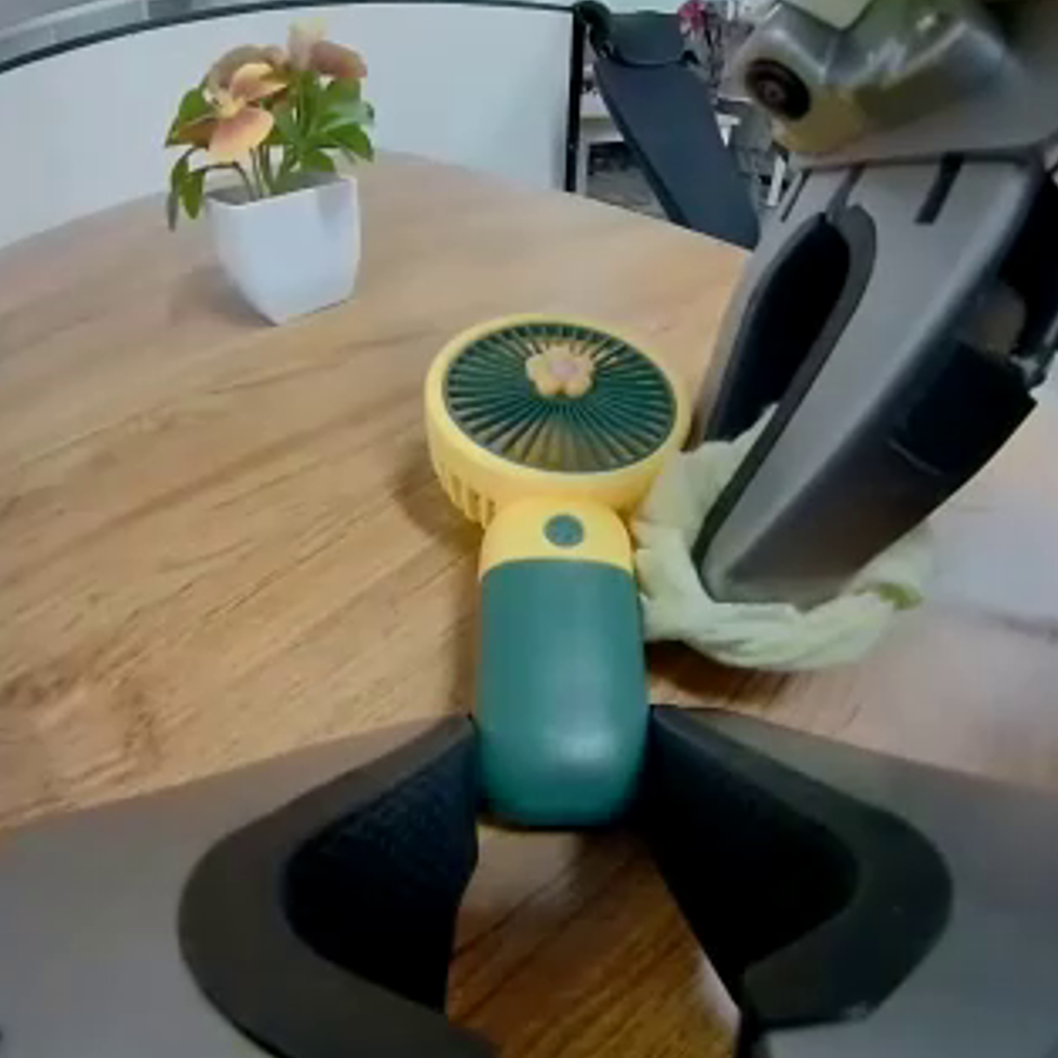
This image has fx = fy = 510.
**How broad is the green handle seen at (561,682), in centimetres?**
3.4cm

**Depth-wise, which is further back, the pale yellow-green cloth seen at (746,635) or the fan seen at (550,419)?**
The fan

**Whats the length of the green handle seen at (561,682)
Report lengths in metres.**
0.053m

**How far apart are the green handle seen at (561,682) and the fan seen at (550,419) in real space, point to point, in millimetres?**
62mm

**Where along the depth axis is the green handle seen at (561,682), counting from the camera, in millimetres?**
96mm

